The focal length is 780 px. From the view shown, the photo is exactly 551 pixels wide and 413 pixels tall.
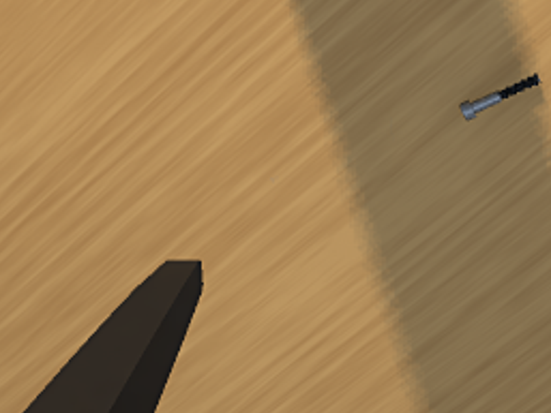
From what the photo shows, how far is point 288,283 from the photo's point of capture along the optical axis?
279mm

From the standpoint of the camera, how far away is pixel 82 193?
0.898 feet

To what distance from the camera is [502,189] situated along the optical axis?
0.834ft

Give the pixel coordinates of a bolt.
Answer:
[496,97]

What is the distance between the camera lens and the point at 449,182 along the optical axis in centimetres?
25.6
